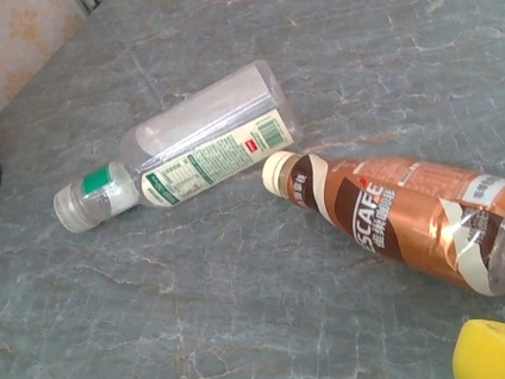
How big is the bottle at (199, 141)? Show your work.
Actual size ≈ 20.1 cm
Endpoints: (59, 218), (283, 96)
Size in pixels = √((283 - 59)² + (218 - 96)²) = 255 px
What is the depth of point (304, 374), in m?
0.260
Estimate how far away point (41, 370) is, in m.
0.330
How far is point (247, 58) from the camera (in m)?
0.481
